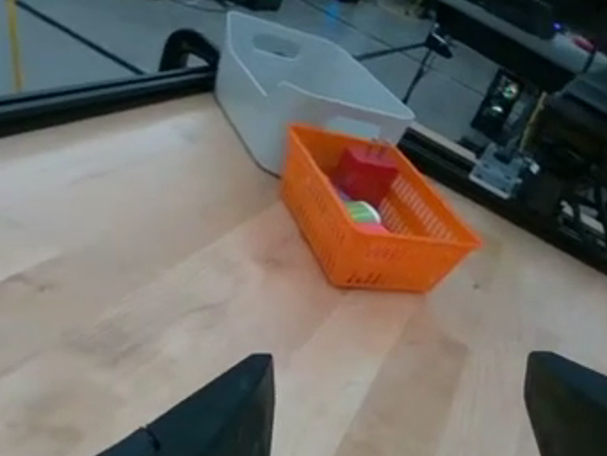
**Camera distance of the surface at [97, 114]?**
487 mm

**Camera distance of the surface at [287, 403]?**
296 mm

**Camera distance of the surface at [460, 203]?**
621 mm

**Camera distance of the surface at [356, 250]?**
378 mm

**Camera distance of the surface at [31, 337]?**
276 mm

